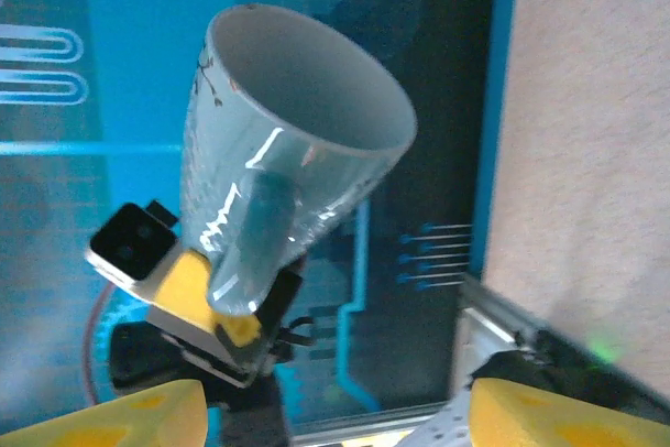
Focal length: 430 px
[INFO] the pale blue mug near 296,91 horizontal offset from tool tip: left by 0.016 meters
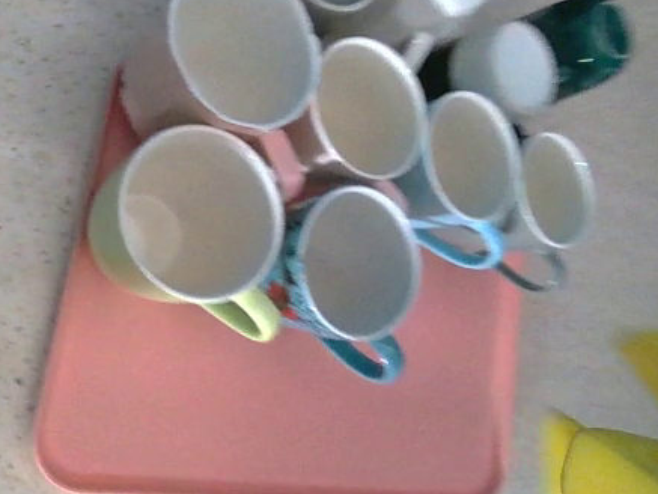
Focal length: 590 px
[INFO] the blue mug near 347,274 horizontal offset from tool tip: right by 0.043 meters
